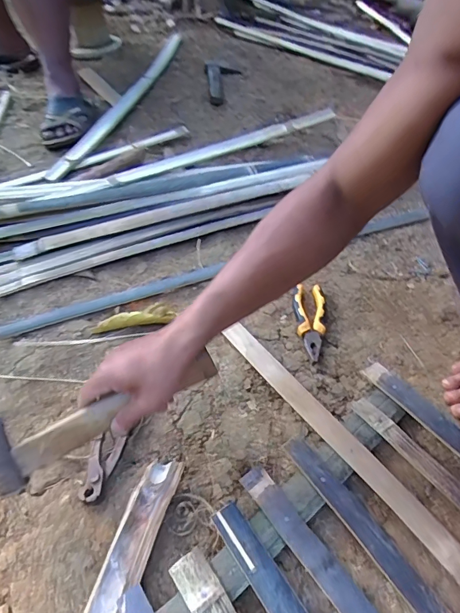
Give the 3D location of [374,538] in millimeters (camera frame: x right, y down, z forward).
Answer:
(147, 236, 420)

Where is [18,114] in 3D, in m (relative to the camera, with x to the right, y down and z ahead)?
(-0.631, -0.574, 1.233)

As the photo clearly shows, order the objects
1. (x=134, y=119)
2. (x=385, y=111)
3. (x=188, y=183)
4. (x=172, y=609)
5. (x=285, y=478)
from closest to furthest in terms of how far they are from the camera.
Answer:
1. (x=385, y=111)
2. (x=172, y=609)
3. (x=285, y=478)
4. (x=188, y=183)
5. (x=134, y=119)

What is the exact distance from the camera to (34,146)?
1.090m

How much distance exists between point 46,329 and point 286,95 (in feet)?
3.060

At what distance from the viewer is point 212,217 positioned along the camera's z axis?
0.799 meters

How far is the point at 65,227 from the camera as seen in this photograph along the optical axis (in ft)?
2.551

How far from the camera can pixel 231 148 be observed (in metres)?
0.908

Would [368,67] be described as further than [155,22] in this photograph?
No

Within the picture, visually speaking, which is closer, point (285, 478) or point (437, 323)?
point (285, 478)

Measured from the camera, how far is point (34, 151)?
107.7 centimetres

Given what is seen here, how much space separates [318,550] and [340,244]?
0.317m

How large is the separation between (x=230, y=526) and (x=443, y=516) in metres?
0.236

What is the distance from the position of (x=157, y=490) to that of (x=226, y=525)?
0.091m

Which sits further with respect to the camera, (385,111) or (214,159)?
(214,159)

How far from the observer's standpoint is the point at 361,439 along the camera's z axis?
1.648 feet

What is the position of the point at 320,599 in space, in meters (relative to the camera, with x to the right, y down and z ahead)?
(0.091, 0.293, 0.413)

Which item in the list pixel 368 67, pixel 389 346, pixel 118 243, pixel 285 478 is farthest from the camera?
pixel 368 67

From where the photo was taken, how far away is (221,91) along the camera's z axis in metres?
1.156

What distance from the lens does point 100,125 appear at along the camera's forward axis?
3.430 feet

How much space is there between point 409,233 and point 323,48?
940 millimetres

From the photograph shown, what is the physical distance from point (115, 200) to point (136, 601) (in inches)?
25.54

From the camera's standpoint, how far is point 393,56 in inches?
50.77
